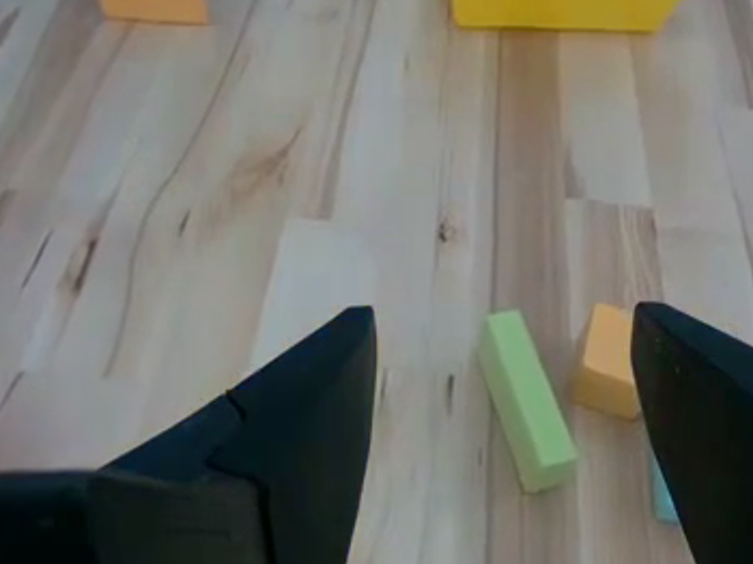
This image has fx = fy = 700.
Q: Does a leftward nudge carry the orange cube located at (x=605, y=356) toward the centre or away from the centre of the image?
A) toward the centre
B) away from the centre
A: A) toward the centre
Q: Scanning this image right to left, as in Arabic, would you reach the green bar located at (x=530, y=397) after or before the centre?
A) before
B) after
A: A) before
